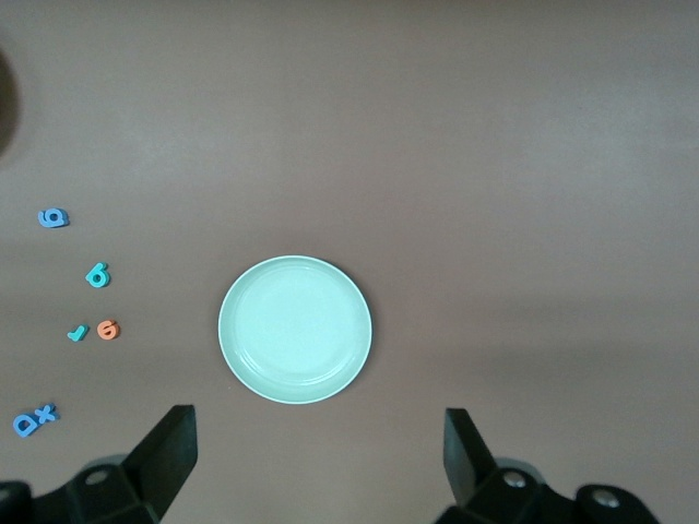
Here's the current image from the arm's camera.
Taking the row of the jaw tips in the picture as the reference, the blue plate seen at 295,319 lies above it.
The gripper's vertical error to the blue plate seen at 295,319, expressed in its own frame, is 6.1 centimeters down.
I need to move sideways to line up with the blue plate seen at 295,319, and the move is 6.1 centimeters left.
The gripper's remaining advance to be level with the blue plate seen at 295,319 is 39.6 centimeters.
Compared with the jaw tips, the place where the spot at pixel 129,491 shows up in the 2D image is lower.
